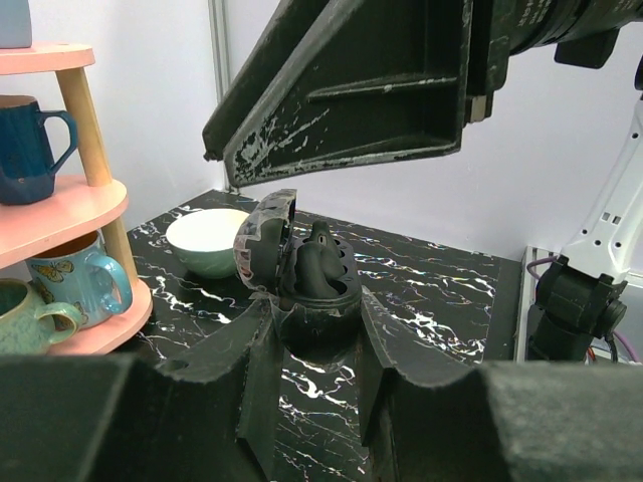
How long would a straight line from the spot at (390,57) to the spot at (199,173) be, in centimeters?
about 89.5 cm
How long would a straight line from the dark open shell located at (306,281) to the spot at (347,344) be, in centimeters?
about 2.1 cm
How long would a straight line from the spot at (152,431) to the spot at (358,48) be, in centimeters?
about 12.1 cm
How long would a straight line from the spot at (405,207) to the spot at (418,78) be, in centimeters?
about 74.7 cm
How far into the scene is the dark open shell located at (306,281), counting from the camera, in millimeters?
about 105 mm
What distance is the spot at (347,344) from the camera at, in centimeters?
about 10.9 cm
